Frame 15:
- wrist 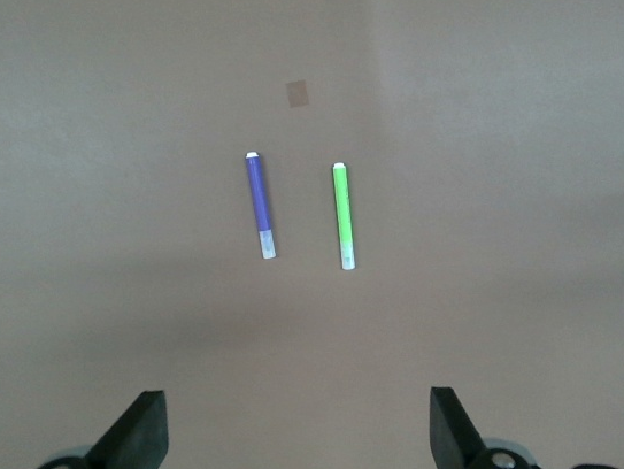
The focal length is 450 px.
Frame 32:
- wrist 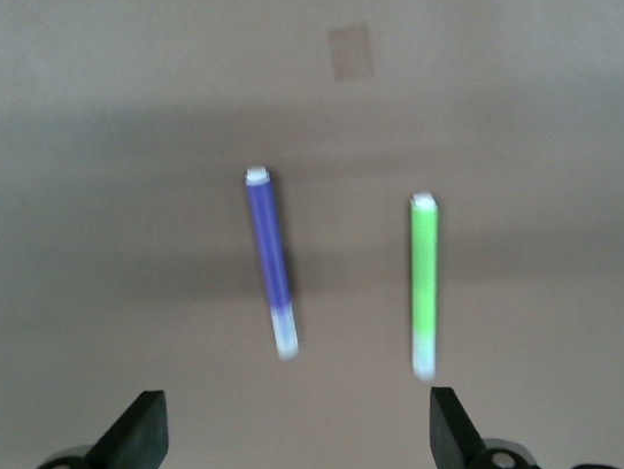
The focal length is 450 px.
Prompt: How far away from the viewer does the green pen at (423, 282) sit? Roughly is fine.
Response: 30 centimetres

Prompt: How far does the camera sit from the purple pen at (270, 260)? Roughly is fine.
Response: 30 centimetres

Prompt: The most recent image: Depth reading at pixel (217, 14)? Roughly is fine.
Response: 26 centimetres

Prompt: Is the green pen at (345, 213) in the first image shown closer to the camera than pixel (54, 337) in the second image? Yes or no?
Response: no

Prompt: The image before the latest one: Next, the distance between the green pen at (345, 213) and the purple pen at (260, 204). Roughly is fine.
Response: 11 centimetres

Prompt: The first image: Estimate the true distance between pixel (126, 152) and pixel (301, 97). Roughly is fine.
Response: 23 centimetres

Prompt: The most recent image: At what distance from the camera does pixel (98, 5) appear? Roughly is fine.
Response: 26 centimetres

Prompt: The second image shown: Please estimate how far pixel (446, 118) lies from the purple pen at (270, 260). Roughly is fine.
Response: 14 centimetres

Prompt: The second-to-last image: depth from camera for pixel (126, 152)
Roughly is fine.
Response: 56 centimetres

